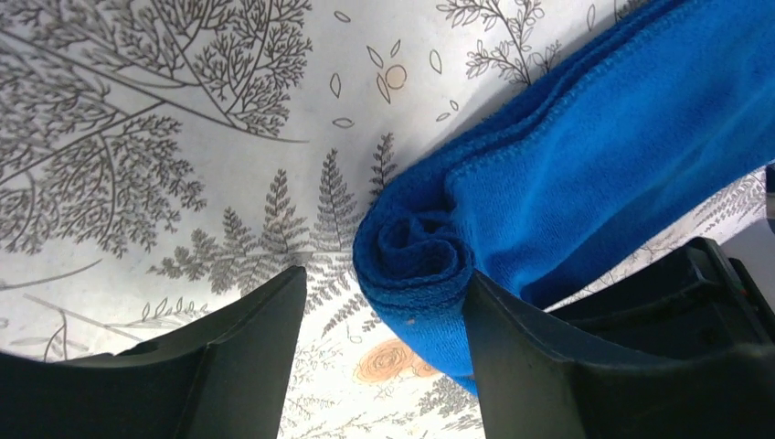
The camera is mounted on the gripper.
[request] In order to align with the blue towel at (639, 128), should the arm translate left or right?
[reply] right
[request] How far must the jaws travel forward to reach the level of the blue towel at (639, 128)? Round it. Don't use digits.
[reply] six centimetres
